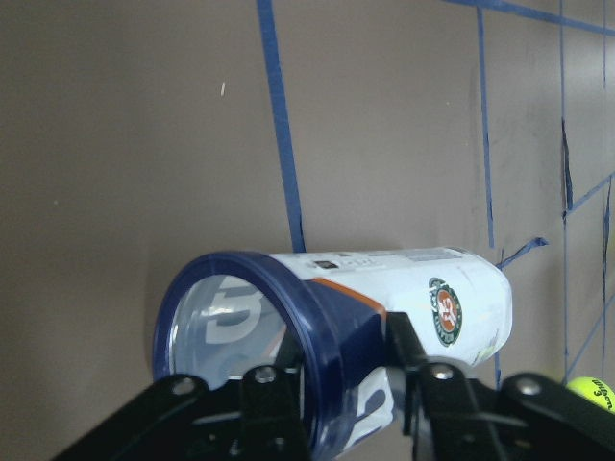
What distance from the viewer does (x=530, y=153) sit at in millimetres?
487

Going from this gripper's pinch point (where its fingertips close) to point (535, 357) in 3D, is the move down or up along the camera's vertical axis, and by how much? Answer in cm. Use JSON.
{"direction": "down", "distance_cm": 11.7}

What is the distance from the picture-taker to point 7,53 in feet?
0.46

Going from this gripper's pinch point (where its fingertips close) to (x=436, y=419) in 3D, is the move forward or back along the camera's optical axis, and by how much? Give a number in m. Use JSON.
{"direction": "back", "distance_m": 0.070}

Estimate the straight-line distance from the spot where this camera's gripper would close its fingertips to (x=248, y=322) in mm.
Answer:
62

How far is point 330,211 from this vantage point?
0.26 m

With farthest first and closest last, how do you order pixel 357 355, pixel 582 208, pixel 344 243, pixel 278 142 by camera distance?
pixel 582 208, pixel 344 243, pixel 278 142, pixel 357 355

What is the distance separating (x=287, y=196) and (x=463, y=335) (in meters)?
0.11

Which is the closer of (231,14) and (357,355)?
(357,355)

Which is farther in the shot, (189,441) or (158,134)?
(158,134)

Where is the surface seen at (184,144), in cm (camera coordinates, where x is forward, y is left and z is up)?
(18.8, 5.5, 3.5)

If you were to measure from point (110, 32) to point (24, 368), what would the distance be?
12.2 centimetres

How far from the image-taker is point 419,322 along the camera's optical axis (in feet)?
0.61

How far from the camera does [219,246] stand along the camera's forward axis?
0.669 feet

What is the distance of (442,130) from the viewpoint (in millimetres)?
344

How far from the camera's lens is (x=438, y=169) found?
13.53 inches

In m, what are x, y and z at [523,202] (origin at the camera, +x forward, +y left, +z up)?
(0.479, -0.222, 0.029)

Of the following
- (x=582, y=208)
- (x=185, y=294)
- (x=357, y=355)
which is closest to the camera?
(x=357, y=355)

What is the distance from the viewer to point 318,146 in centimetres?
24.6

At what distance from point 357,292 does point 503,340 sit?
13.1cm

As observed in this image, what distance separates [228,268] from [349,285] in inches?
1.69

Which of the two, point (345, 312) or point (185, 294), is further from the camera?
point (185, 294)

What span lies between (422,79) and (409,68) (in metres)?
0.02

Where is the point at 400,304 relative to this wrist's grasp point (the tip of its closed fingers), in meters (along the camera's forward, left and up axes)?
(0.021, -0.023, 0.008)

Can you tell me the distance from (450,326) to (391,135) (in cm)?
14.1

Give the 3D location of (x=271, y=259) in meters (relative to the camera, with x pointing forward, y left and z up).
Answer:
(0.153, 0.015, -0.011)

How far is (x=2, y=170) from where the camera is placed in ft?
0.47
